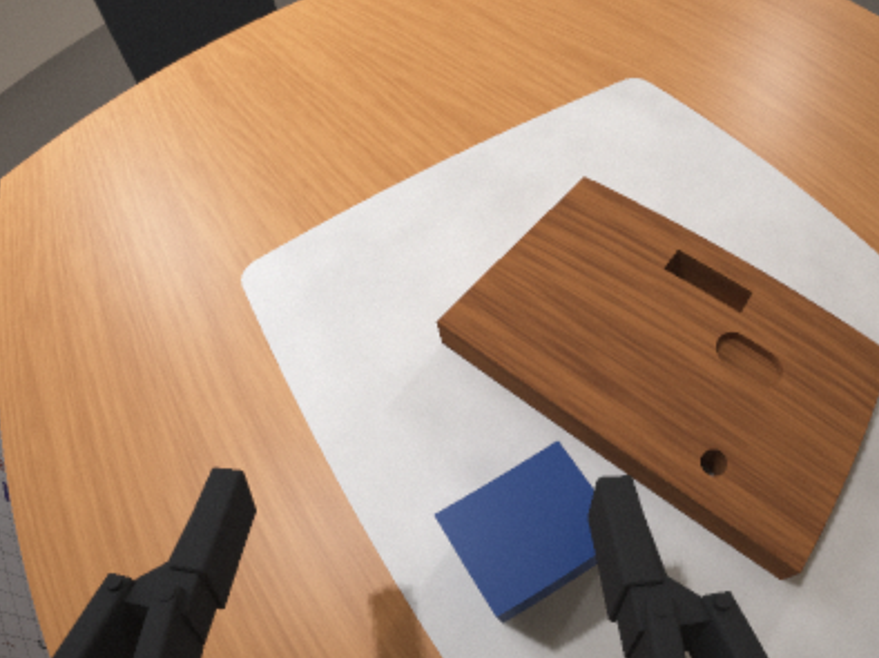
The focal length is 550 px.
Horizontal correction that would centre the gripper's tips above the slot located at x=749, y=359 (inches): 6 in
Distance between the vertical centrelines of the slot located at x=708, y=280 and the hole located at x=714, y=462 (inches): 3 in
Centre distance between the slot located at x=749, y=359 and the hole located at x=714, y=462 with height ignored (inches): 2 in
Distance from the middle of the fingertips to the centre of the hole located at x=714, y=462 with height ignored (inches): 4 in
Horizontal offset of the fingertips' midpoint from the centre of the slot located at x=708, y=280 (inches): 6 in
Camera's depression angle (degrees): 56 degrees
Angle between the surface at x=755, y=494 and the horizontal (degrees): 0 degrees
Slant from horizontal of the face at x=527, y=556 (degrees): 0 degrees
